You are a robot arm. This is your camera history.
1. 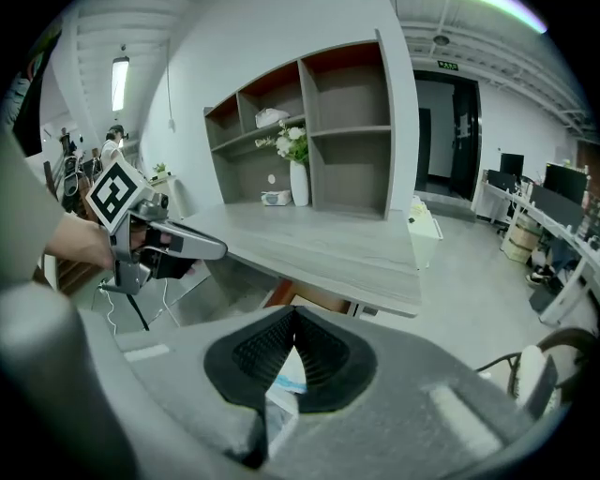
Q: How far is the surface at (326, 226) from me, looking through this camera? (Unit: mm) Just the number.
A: 408
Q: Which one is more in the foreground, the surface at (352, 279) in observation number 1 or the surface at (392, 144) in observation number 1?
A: surface at (352, 279) in observation number 1
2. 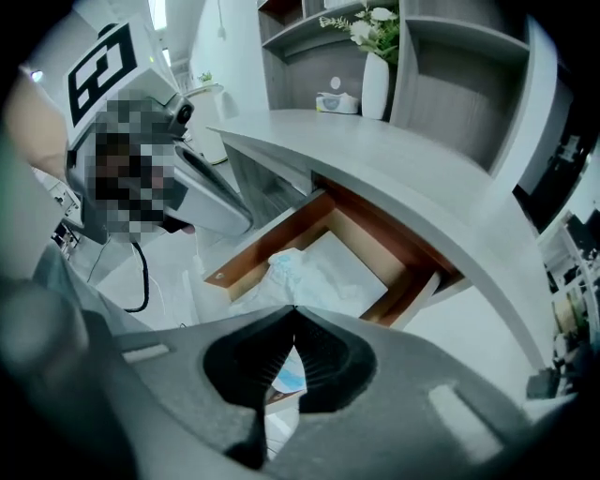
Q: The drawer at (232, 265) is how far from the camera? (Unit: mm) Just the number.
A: 194
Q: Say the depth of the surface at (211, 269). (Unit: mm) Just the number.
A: 185
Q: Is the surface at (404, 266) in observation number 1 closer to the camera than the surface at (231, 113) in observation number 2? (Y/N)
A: Y
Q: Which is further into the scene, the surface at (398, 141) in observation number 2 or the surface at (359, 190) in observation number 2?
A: surface at (398, 141) in observation number 2
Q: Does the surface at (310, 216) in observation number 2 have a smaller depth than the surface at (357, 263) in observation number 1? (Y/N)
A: Y
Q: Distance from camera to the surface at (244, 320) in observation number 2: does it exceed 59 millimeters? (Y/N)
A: Y
